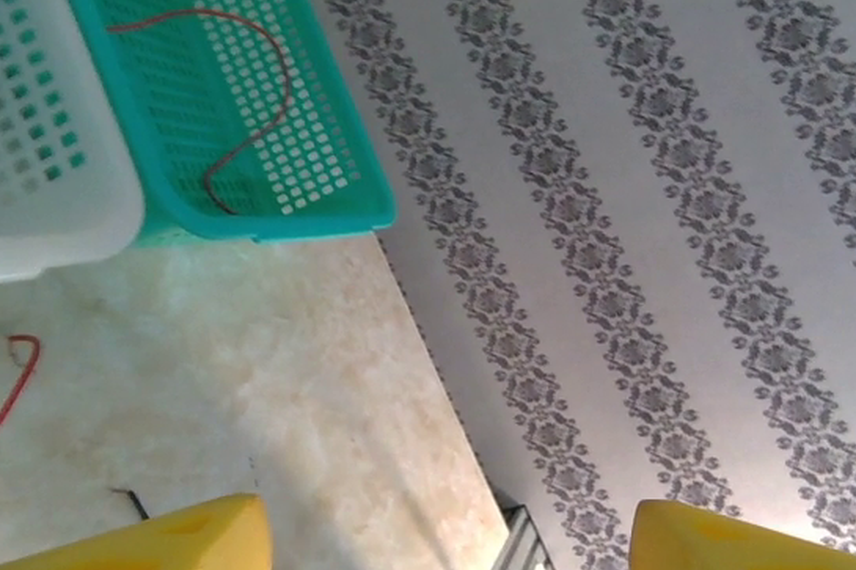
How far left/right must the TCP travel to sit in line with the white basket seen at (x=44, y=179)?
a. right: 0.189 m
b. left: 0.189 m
b. left: 0.189 m
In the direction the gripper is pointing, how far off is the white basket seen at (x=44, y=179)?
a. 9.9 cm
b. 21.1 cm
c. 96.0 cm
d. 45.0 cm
b. 21.1 cm
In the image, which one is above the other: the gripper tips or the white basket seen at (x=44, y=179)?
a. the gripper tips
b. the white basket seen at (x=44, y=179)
b. the white basket seen at (x=44, y=179)
